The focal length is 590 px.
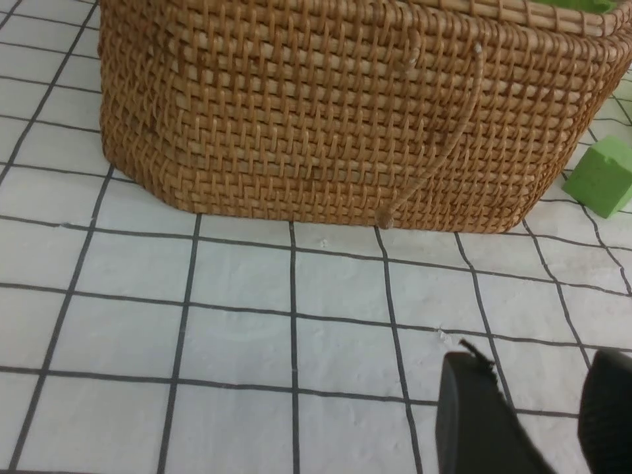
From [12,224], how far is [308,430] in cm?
16.7

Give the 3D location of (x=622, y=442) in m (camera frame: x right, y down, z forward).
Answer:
(0.051, 0.034, 0.099)

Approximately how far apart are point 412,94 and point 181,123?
0.352 ft

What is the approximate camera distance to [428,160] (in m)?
0.304

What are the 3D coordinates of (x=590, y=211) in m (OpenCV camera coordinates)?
(0.181, -0.017, 0.396)

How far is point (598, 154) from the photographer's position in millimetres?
384

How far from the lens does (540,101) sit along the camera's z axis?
0.292 metres

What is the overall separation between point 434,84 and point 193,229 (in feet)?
0.446

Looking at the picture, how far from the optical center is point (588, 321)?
1.049ft

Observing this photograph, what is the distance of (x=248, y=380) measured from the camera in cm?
24.5

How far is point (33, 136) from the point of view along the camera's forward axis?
0.324 m

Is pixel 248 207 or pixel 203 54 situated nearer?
pixel 203 54

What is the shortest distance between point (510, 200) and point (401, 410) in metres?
0.146

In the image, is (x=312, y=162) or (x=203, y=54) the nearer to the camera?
(x=203, y=54)

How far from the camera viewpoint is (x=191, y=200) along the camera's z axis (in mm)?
302

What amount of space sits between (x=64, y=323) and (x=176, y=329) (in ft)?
0.147

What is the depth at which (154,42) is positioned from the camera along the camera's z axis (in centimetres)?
25.6

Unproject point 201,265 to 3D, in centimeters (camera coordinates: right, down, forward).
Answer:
(-5.5, 1.4, 28.4)

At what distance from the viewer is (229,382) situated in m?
0.242

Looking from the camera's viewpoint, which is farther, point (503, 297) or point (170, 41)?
point (503, 297)

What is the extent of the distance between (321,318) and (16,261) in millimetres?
139
